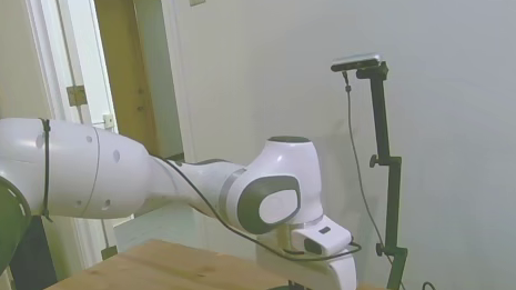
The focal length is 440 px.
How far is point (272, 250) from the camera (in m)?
0.78
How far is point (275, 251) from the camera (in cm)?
77.1
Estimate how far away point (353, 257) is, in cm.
67.7
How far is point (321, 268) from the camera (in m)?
0.69
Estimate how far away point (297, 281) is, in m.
0.76
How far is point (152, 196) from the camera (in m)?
0.64
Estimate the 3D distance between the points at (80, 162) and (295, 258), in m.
0.42
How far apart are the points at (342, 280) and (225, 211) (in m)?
0.21
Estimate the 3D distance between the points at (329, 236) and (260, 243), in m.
0.16
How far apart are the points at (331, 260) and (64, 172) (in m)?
0.41
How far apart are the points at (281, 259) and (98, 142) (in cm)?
41.1
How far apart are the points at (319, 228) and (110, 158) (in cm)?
36.1
